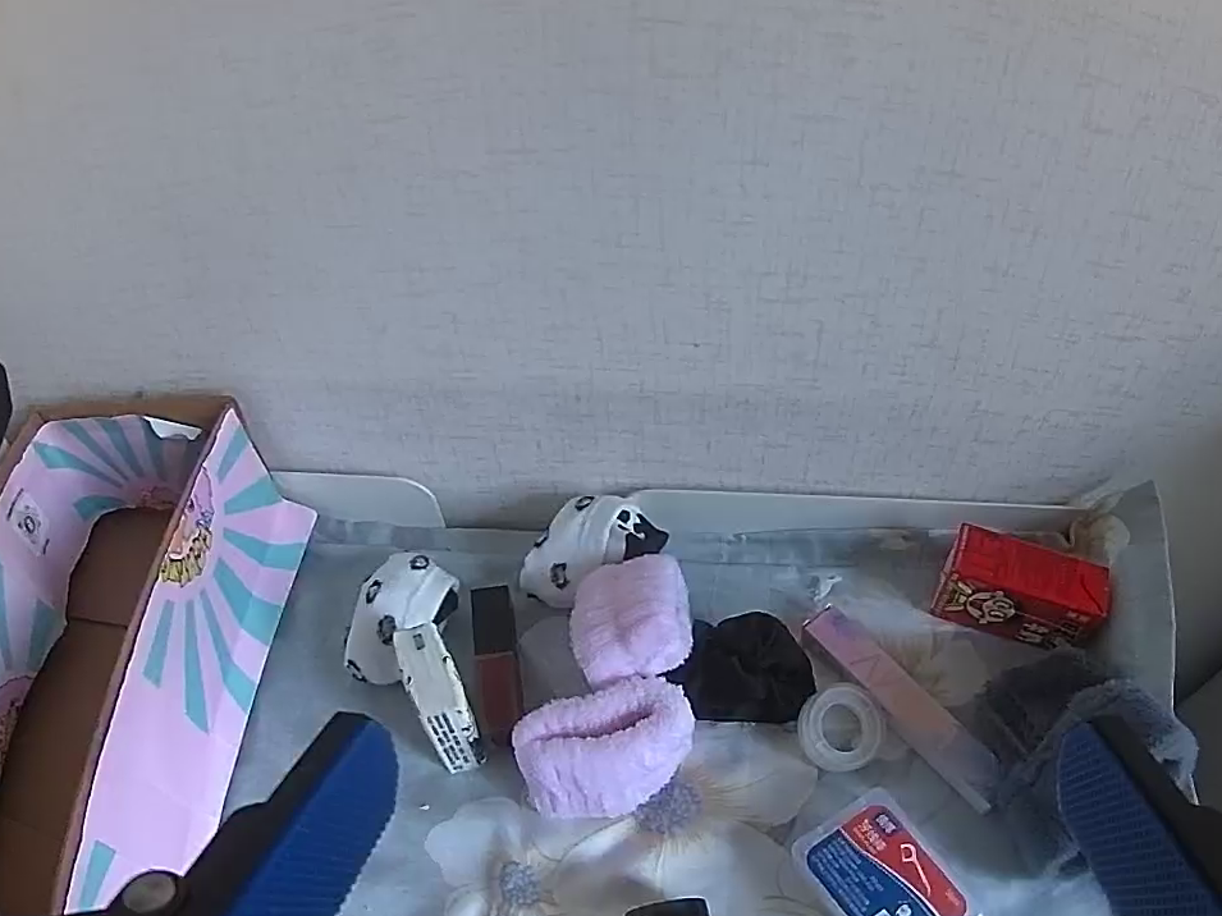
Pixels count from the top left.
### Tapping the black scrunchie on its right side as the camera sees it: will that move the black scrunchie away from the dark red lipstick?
no

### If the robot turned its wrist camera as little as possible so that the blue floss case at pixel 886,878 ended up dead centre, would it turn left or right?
right

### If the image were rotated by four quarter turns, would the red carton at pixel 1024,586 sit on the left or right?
right

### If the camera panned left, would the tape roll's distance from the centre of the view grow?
yes

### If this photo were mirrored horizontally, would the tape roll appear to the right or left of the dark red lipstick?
left

